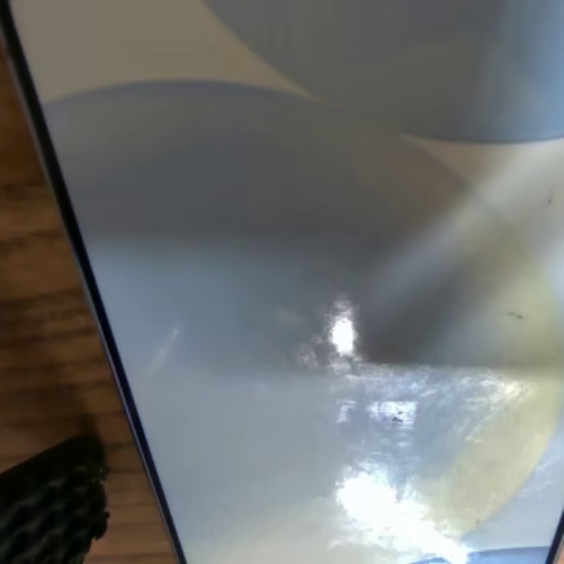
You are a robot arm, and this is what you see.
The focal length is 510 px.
Which direction and how far sideways to align the fingertips with the phone in millimeters? Roughly is fine. Reply in plain English. Answer: Close to 4 millimetres to the right.
From the camera, how far is the phone in millimeters? Roughly is fine. Reply in plain English. Answer: Depth: 66 millimetres.
